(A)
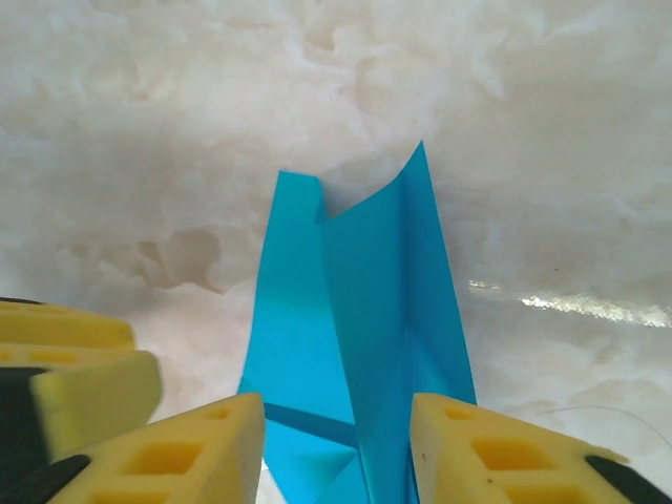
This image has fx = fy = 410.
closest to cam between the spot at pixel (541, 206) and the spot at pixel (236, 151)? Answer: the spot at pixel (541, 206)
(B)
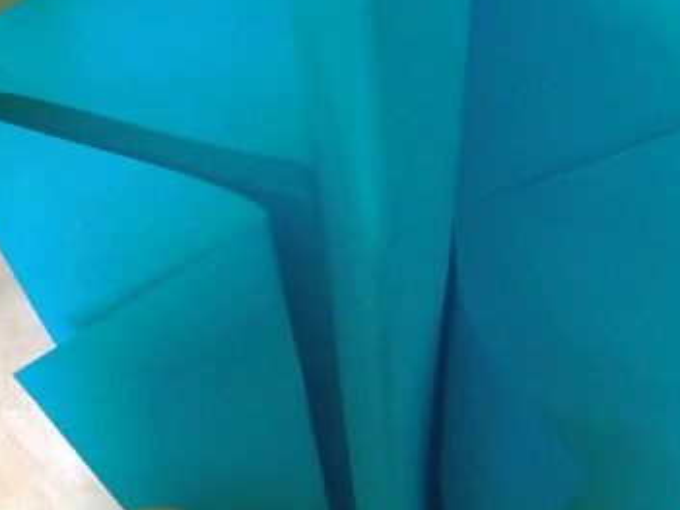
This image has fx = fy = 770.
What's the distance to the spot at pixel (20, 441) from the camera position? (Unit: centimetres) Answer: around 10.4 cm
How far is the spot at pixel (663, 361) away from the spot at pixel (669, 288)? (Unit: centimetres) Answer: around 0.8 cm
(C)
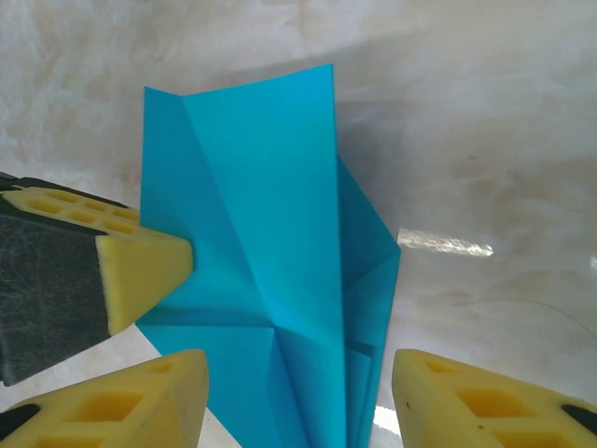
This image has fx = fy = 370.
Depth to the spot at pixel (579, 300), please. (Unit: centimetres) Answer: around 11.3 cm
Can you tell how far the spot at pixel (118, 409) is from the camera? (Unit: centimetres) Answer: around 7.2 cm
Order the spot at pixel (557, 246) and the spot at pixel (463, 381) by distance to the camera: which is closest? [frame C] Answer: the spot at pixel (463, 381)
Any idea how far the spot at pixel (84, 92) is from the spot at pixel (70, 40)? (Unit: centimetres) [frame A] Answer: around 2.6 cm
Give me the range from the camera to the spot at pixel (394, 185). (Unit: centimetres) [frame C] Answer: around 14.4 cm
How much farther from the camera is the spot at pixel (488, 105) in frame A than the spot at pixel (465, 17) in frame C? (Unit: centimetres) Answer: 2.3 cm
